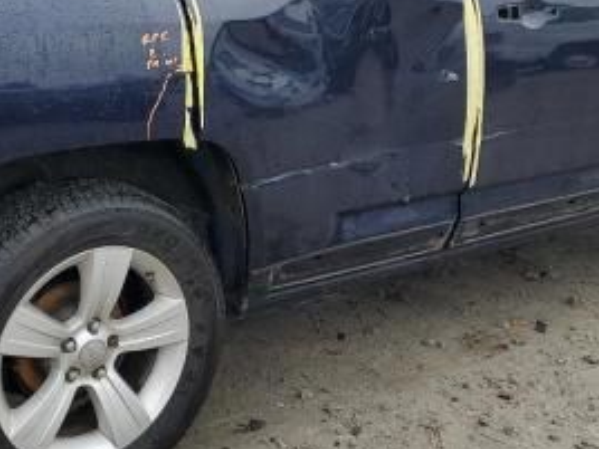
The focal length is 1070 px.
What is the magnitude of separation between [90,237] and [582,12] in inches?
73.2

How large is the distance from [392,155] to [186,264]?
2.42 feet

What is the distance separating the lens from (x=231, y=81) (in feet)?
8.68

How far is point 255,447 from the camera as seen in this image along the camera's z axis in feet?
9.94

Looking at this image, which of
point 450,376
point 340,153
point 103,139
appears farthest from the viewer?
point 450,376

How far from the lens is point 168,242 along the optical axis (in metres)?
2.62

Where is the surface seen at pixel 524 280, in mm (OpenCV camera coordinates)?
(861, 207, 4340)

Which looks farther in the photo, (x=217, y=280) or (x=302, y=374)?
(x=302, y=374)

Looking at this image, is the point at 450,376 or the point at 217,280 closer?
the point at 217,280

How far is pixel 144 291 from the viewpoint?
8.99ft

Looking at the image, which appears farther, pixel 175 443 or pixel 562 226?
pixel 562 226

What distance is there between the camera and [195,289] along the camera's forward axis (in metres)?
2.72

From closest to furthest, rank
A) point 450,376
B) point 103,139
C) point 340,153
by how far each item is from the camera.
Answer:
point 103,139 → point 340,153 → point 450,376

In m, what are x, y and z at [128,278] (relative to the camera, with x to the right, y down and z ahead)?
(-0.43, 0.14, 2.71)

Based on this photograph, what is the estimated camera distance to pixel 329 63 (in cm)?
285

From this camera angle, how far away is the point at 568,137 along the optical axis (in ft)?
11.8

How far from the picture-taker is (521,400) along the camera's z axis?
3392 millimetres

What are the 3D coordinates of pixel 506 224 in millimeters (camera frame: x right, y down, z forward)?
(657, -7, 3567)

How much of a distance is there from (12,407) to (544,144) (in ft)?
6.14

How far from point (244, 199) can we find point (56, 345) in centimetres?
62

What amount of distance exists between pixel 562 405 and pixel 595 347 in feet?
1.57

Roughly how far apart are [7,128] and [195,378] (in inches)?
34.0

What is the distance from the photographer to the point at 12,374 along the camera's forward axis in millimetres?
2638
